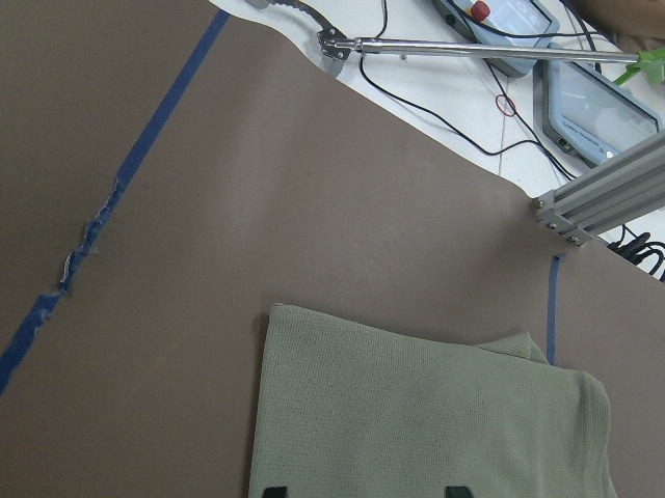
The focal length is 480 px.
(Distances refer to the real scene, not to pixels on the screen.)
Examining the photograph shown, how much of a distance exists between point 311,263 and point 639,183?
307 mm

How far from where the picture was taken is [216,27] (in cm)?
41.1

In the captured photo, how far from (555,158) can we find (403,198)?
0.455 metres

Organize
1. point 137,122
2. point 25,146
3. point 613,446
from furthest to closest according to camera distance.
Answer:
point 613,446
point 137,122
point 25,146

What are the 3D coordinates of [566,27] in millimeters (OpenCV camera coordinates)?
(469, -451, 966)

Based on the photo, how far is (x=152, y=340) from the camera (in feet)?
0.971

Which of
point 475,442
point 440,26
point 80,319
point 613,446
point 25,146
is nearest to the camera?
point 80,319

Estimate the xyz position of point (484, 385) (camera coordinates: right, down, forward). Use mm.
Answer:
(126, 111, 401)

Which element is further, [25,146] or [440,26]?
[440,26]

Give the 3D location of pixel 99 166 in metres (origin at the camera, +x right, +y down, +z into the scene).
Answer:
(-0.155, -0.057, 0.320)

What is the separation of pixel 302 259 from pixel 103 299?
14.0cm

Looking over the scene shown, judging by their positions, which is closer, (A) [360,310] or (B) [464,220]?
(A) [360,310]

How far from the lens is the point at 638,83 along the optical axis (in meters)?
1.012

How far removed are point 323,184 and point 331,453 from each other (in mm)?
208

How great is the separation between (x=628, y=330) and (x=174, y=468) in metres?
0.481

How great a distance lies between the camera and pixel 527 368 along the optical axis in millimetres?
431

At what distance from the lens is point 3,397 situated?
0.825 feet

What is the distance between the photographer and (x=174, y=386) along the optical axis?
0.958ft

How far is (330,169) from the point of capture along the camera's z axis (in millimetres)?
412

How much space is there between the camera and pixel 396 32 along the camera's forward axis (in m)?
0.707

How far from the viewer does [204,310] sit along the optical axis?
0.317 m

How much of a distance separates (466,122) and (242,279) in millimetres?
493

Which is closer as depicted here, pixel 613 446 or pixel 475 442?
pixel 475 442
